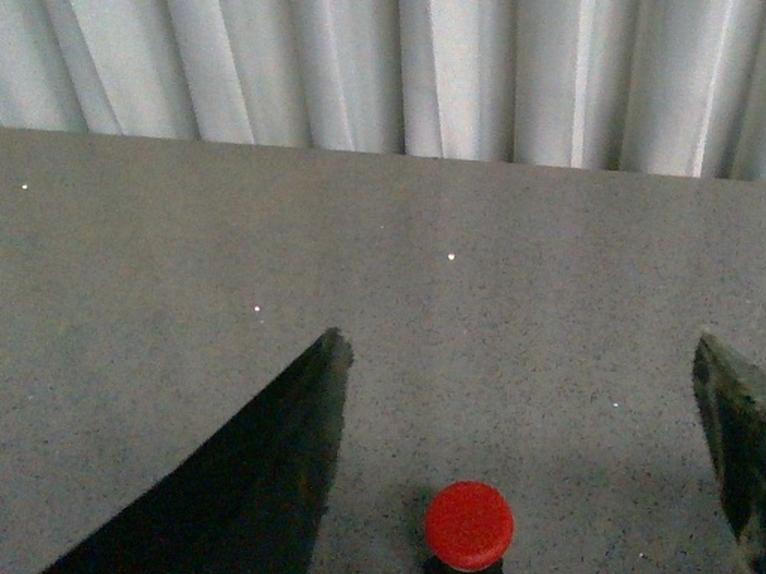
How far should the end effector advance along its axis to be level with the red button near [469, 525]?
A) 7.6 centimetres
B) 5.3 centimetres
A) 7.6 centimetres

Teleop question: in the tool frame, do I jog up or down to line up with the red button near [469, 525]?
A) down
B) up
A) down

